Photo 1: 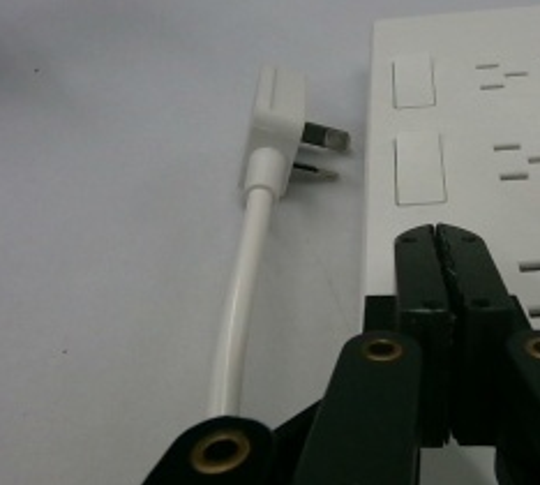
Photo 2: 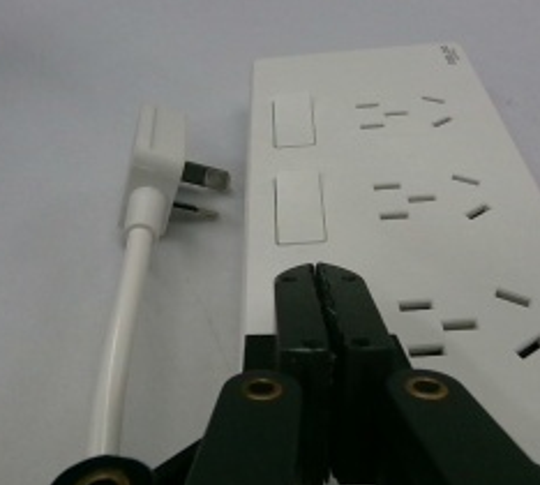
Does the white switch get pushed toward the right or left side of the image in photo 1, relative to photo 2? Right
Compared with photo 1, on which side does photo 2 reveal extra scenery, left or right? Right
